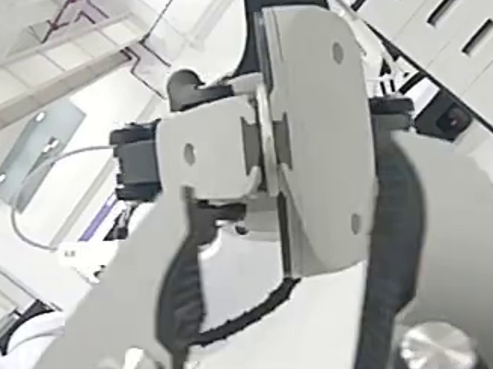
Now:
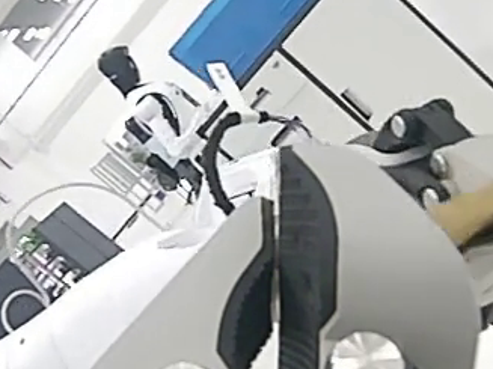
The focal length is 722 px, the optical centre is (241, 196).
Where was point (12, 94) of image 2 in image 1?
out of view
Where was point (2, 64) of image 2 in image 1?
out of view
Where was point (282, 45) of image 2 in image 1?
out of view
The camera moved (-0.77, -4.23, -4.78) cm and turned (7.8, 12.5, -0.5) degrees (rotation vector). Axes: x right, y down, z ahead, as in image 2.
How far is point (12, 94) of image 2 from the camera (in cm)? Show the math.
Same point in image 1: out of view, so can't triangulate
Depth by eye: about 658.0 cm
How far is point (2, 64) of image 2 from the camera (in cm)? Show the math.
Same point in image 1: out of view, so can't triangulate
Depth by eye: about 654.1 cm
